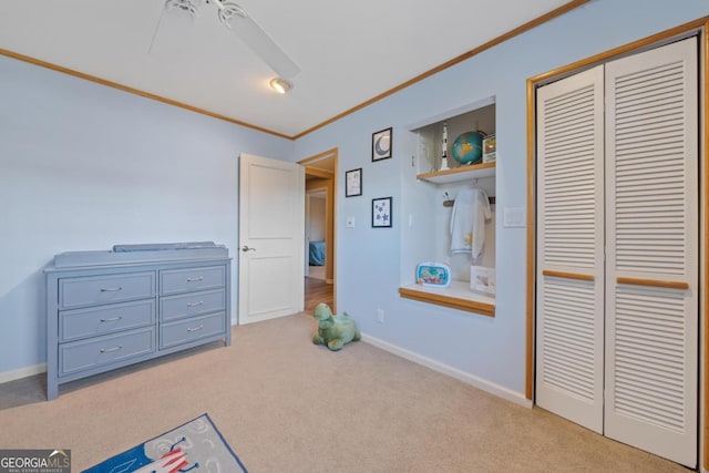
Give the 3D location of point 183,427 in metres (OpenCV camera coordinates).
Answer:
(-0.95, 1.06, 1.49)

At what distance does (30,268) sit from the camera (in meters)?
2.09

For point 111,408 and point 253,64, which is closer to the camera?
point 111,408

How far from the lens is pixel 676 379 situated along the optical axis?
49.8 inches

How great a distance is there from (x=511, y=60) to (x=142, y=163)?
3205mm

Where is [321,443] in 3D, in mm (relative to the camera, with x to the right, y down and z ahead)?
(-169, 1070, 1388)

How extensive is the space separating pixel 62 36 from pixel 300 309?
3.29m

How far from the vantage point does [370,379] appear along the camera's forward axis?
2.01m

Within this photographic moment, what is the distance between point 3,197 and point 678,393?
431cm

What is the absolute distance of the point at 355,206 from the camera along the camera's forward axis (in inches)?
113

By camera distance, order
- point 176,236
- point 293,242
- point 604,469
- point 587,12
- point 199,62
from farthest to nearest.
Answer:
point 293,242 → point 176,236 → point 199,62 → point 587,12 → point 604,469

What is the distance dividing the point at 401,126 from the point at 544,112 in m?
1.10

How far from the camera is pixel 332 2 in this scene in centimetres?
153

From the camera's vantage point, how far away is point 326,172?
4.78m

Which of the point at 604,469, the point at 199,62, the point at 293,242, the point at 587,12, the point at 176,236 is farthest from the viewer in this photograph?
the point at 293,242

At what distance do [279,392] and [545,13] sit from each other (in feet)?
9.56

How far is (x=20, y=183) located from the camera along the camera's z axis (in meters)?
2.05

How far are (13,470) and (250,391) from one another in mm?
1052

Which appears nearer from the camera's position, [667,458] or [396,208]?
[667,458]

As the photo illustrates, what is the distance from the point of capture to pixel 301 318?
11.3 ft

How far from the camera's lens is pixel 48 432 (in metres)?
1.44

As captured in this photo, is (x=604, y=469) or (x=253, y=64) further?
(x=253, y=64)

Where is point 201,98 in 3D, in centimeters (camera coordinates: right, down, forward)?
(-153, -138, 267)
